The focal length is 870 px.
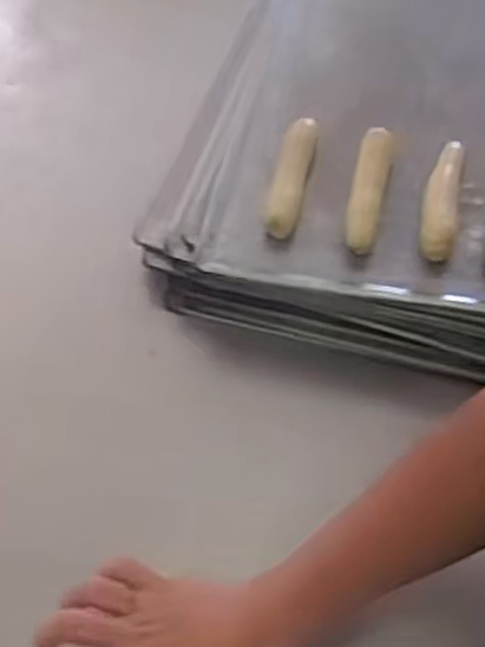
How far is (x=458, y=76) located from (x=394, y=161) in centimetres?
11.8

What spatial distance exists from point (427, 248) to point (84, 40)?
17.94 inches

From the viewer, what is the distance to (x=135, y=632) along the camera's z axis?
52.3 centimetres

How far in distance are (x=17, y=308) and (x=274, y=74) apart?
291 mm

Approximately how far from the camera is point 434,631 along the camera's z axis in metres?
0.559

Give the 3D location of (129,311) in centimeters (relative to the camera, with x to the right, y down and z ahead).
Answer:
(-9.1, -0.9, 71.6)

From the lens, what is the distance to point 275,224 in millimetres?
663

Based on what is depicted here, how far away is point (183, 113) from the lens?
2.663 ft

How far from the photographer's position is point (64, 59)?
34.79 inches

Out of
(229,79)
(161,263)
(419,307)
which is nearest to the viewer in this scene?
(419,307)

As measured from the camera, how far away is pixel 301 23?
78.9 cm

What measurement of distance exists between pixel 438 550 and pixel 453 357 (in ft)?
0.683

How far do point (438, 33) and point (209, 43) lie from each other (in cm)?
21.8

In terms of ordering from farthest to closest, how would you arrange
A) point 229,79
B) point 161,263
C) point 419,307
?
point 229,79
point 161,263
point 419,307

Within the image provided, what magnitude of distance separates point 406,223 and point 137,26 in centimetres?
38.6

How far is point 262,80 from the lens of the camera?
29.74 inches

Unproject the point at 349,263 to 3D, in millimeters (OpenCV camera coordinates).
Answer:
(81, -44, 654)

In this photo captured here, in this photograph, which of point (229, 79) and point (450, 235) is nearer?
point (450, 235)

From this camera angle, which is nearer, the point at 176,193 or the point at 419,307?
the point at 419,307

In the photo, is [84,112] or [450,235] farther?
[84,112]

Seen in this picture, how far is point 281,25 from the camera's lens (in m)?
0.797

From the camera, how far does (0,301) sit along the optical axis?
719 mm

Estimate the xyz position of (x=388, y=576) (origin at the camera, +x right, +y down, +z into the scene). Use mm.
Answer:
(84, 145, 485)
